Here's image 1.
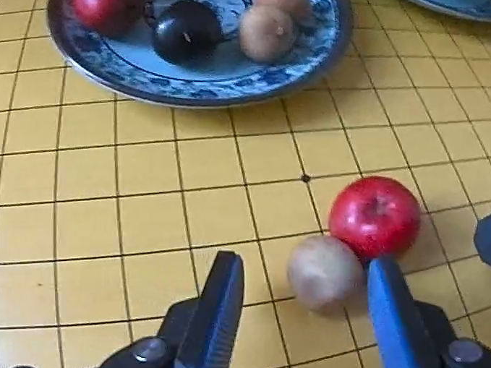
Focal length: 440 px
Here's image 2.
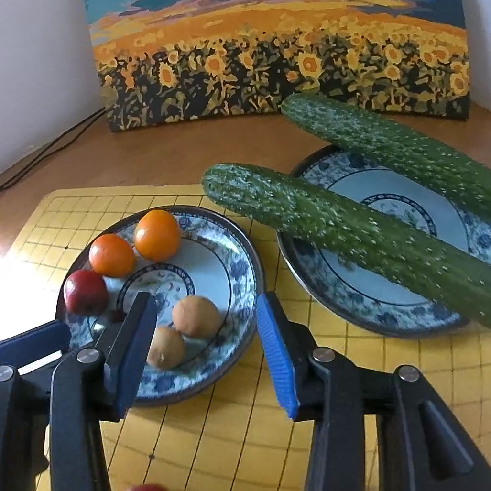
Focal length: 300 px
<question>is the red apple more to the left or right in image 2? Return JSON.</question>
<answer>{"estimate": "left"}</answer>
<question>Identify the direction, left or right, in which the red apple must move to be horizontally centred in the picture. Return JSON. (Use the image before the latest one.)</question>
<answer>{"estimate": "left"}</answer>
